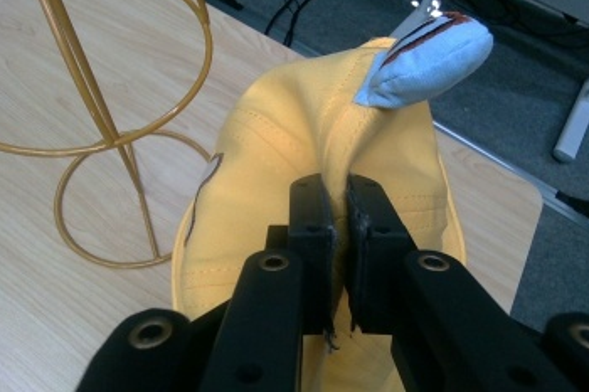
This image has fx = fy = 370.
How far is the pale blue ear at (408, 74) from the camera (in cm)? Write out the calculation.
Physical size ≈ 3.7 cm
Opposite edges: (362, 105), (481, 26)
Apparent size = √((481 - 362)² + (105 - 26)²) = 143 px
Distance from the camera = focal length · physical size / apparent size = 370 · 3.7 / 143 = 9.6 cm
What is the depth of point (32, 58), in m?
0.444
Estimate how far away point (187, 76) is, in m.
0.458
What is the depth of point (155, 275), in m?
0.337
